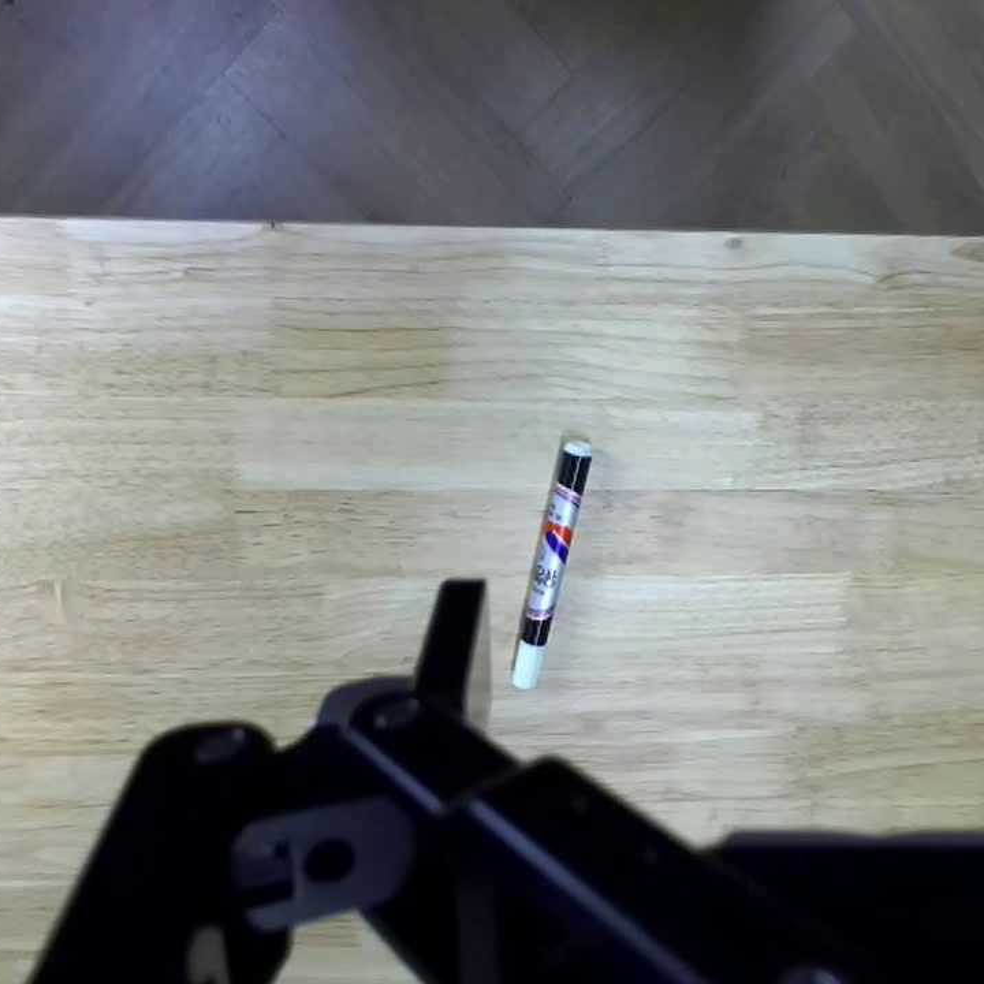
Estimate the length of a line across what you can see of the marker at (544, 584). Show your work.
Actual size ≈ 14.8 cm
Endpoints: (520, 688), (579, 441)
Apparent size = √((579 − 520)² + (688 − 441)²) = 254 px
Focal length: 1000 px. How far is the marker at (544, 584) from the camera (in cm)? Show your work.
Depth = focal length × actual size ÷ apparent size = 1000 × 14.8 ÷ 254 = 58.3 cm
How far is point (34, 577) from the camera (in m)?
0.542
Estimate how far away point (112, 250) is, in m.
0.492
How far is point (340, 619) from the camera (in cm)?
56.4
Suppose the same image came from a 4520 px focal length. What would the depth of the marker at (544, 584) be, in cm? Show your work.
Depth = focal length × actual size ÷ apparent size = 4520 × 14.8 ÷ 254 = 263.4 cm
